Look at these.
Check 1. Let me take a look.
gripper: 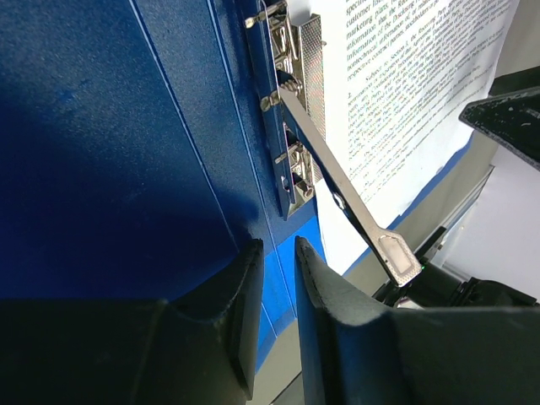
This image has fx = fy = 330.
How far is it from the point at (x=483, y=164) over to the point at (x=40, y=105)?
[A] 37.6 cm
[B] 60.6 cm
[B]
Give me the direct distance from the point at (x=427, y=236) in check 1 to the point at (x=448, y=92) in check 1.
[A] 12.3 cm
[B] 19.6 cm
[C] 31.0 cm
[C]
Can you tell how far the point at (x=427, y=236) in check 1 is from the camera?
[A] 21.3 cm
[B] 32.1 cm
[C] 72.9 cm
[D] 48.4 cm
[D]
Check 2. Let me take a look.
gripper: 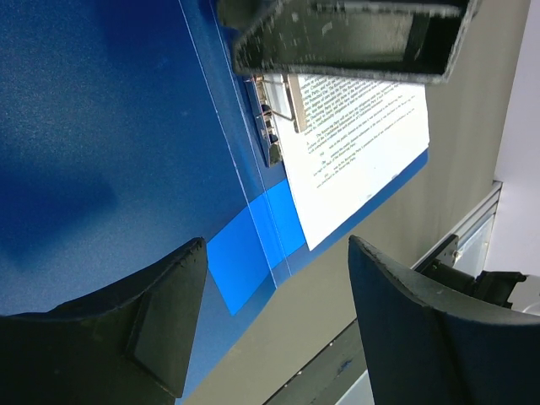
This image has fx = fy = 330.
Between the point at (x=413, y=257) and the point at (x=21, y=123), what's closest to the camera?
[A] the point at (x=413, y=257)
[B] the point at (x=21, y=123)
[B]
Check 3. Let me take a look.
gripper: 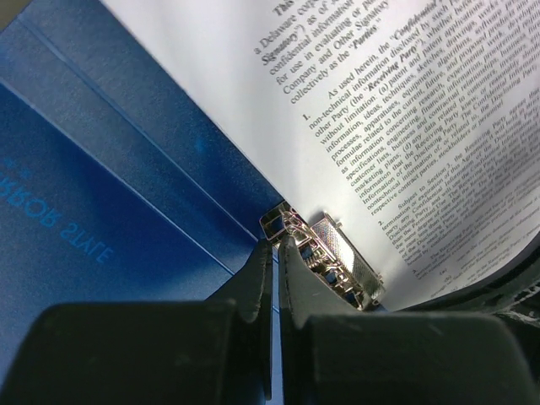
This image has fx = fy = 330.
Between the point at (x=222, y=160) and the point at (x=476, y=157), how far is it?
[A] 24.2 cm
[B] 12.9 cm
[B]
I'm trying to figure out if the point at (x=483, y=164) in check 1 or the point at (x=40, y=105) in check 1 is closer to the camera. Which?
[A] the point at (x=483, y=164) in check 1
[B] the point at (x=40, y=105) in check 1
[B]
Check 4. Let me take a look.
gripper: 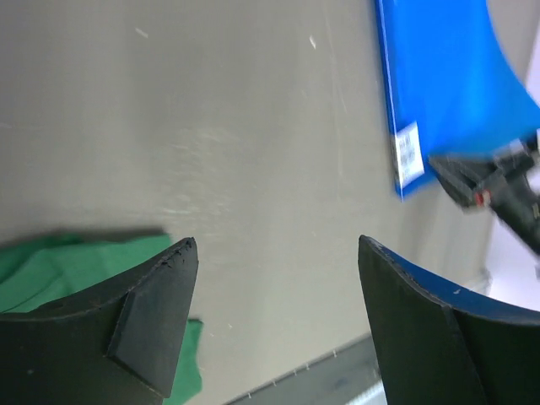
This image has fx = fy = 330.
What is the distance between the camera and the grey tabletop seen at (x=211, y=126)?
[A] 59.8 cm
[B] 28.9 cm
[B]
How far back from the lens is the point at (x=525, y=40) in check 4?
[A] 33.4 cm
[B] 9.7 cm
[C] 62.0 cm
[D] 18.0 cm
[C]
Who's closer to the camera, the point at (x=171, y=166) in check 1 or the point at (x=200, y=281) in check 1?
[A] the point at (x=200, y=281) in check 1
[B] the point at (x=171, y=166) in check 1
[B]
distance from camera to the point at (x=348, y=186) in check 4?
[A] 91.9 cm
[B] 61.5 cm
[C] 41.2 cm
[C]
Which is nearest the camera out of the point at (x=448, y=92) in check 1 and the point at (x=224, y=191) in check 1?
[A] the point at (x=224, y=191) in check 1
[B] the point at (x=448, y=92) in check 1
[A]
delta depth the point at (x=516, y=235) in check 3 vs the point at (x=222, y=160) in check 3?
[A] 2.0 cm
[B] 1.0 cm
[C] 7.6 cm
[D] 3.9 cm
[C]
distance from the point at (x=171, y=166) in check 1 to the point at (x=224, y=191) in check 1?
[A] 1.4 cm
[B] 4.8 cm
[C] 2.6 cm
[C]
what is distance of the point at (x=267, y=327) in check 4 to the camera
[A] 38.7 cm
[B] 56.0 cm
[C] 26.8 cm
[A]
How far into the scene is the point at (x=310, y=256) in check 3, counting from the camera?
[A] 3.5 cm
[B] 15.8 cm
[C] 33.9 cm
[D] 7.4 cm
[B]
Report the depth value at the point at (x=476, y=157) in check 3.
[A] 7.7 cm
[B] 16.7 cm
[B]
